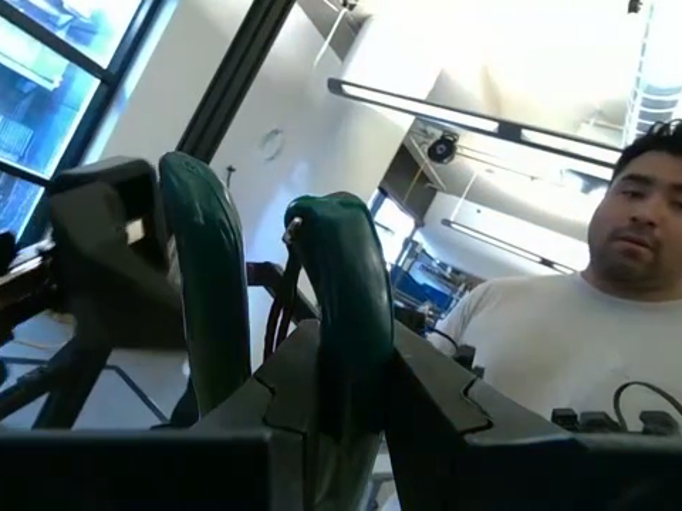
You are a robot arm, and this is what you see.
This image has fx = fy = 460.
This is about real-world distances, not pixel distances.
Point column 282, row 47 and point column 336, row 294 are 371.9 cm apart.
Relative to the camera, point column 363, row 463 sits at a depth of 8.6 cm.
Comparing point column 336, row 294 and point column 516, row 22, the smaller distance from the camera belongs to point column 336, row 294.
The z-distance from the camera to point column 215, row 321 is 9.4 cm.
From where the picture was taken, point column 324, row 229 is about 8.1 cm away.
Looking through the camera, point column 26, row 43 is about 276.5 cm away.
Straight-line distance, point column 324, row 229 to point column 516, row 22: 380.3 cm.
